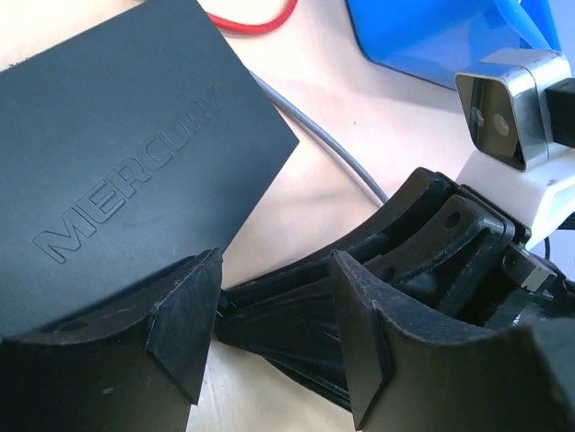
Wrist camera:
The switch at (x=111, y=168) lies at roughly 12 centimetres from the camera.
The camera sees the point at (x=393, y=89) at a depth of 35 centimetres.
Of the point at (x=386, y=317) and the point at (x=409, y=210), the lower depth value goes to the point at (x=386, y=317).
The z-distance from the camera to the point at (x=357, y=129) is 29 centimetres.
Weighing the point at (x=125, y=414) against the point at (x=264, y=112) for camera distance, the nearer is the point at (x=125, y=414).
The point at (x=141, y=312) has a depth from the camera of 8 centimetres.
